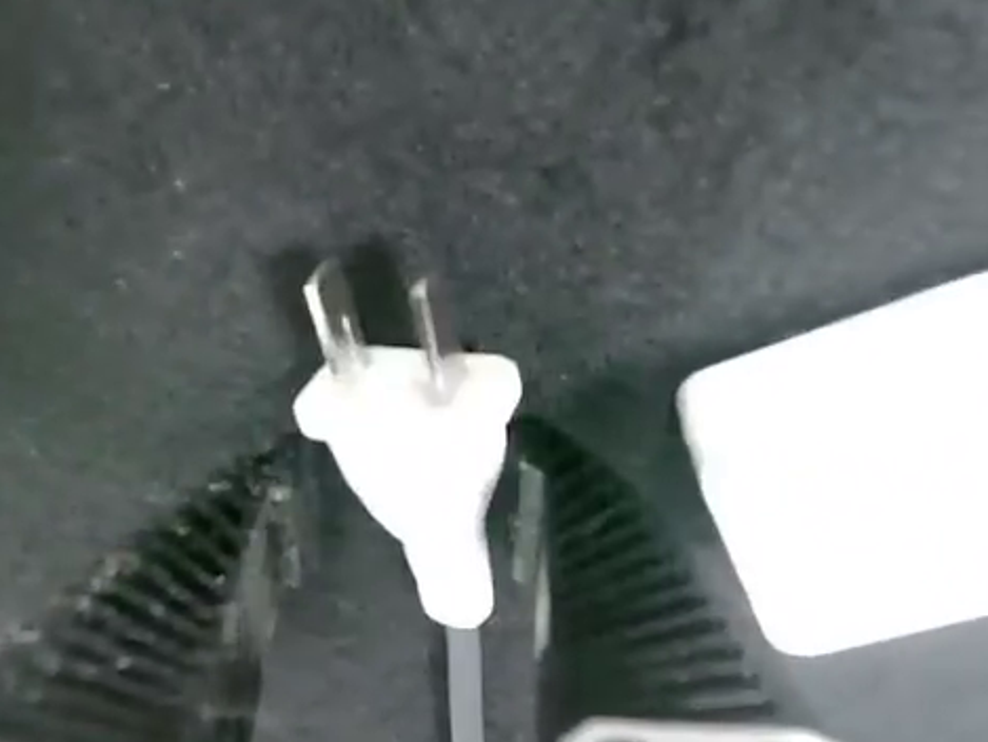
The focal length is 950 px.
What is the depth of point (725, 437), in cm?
10.9
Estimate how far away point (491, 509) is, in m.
0.12
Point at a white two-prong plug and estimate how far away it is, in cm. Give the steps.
Position in the image: (413, 418)
Edges: (303, 433), (502, 459)
Apparent size = √((502 − 303)² + (459 − 433)²) = 201 px
Physical size ≈ 2.5 cm
Depth = focal length × physical size ÷ apparent size = 950 × 2.5 ÷ 201 = 11.8 cm
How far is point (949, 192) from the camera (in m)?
0.10
